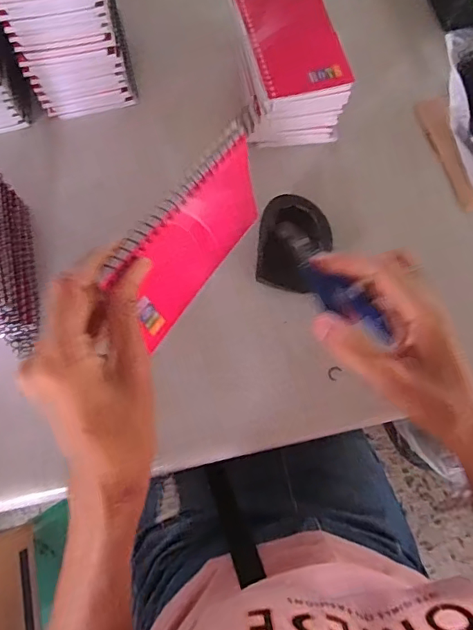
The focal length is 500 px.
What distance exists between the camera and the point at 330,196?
0.474m

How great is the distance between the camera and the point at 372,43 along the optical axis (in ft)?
1.709

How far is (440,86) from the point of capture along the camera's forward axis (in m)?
0.500

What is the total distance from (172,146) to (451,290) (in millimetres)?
297

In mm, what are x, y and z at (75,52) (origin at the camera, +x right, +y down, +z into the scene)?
(-146, -240, 423)

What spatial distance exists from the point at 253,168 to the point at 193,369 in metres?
0.204

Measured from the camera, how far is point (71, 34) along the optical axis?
40.5 cm

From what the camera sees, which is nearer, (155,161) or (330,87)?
(330,87)

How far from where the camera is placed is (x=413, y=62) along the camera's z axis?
1.684 feet

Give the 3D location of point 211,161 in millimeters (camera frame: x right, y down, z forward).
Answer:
(-15, -92, 287)

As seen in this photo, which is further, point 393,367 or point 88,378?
point 393,367

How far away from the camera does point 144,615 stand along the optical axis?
20.52 inches

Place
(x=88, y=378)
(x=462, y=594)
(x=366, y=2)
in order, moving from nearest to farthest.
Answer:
1. (x=88, y=378)
2. (x=462, y=594)
3. (x=366, y=2)

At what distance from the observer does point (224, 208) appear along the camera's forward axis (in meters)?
0.324

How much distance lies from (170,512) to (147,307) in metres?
0.360

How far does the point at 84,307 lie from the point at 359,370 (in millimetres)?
176

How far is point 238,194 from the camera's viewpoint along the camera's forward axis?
0.329m

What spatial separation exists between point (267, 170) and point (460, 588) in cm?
35.6

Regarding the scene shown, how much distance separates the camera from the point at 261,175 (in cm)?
47.6

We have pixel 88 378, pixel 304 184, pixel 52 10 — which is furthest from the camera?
pixel 304 184

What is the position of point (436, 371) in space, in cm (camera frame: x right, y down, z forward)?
(12.4, 3.4, 32.4)

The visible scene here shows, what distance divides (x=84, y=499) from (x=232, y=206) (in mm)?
200
